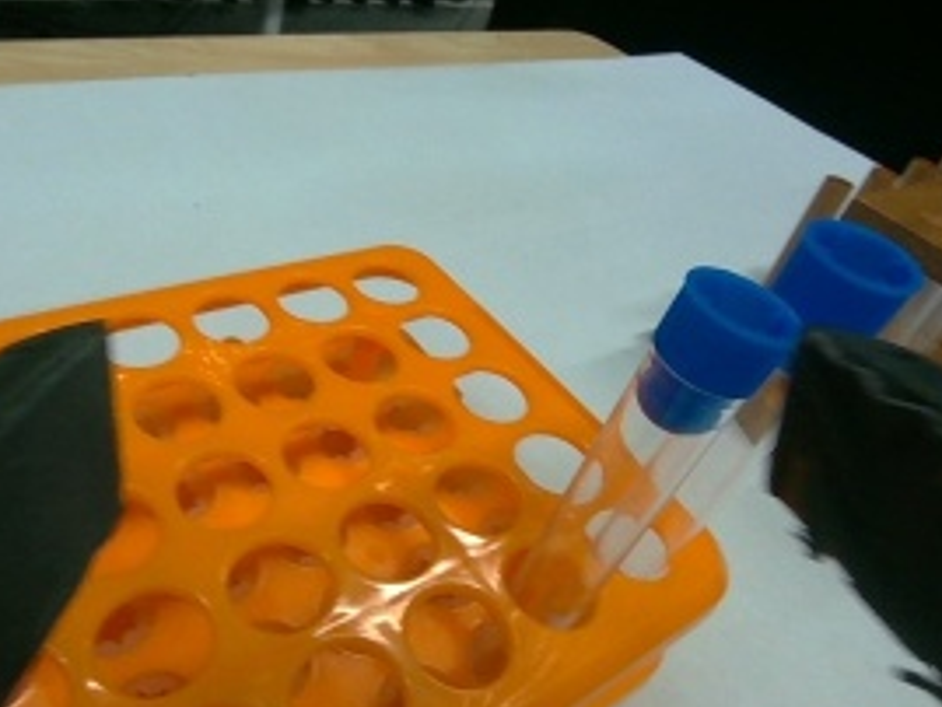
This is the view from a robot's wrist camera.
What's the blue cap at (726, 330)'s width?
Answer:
I'd estimate 1.4 centimetres.
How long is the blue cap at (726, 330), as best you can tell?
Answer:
2.2 centimetres end to end.
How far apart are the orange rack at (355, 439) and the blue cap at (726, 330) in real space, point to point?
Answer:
I get 8.4 centimetres.
